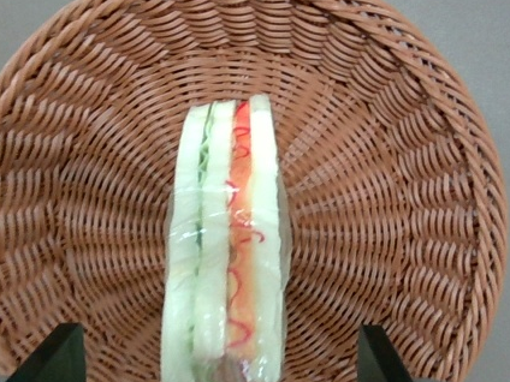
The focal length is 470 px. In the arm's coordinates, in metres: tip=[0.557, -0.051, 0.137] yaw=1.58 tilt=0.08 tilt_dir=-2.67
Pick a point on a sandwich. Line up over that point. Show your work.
Sandwich: at (225, 248)
Going straight down, the gripper lands at: (229, 313)
Gap right in the picture ≈ -0.002 m
Gap up in the picture ≈ 0.023 m
Picture right, in the arm's axes = (cos(yaw), sin(yaw)) = (cos(1.58), sin(1.58)) = (-0.009, 1.000)
Picture up, in the arm's axes = (-sin(yaw), cos(yaw)) = (-1.000, -0.009)
Move = gap right × picture right + gap up × picture up = -0.002 × (-0.009, 1.000) + 0.023 × (-1.000, -0.009) = (-0.023, -0.002) m
Goal = tip + move = (0.557, -0.051) + (-0.023, -0.002) = (0.534, -0.053) m
Length of the move = √((-0.023)² + (-0.002)²) = 0.023 m
Lined up before the move (within 0.02 m)? 0.023 ≥ 0.02, so no
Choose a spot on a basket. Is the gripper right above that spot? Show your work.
Basket: at (390, 190)
Going straight down, the gripper lands at: (229, 313)
Gap right in the picture ≈ 0.087 m
Gap up in the picture ≈ 0.035 m
Picture right, in the arm's axes = (cos(yaw), sin(yaw)) = (cos(1.58), sin(1.58)) = (-0.009, 1.000)
Picture up, in the arm's axes = (-sin(yaw), cos(yaw)) = (-1.000, -0.009)
Move = gap right × picture right + gap up × picture up = 0.087 × (-0.009, 1.000) + 0.035 × (-1.000, -0.009) = (-0.036, 0.087) m
Goal = tip + move = (0.557, -0.051) + (-0.036, 0.087) = (0.521, 0.036) m
Length of the move = √((-0.036)² + 0.087²) = 0.094 m
Lined up (within 0.02 m)? 0.094 ≥ 0.02, so no
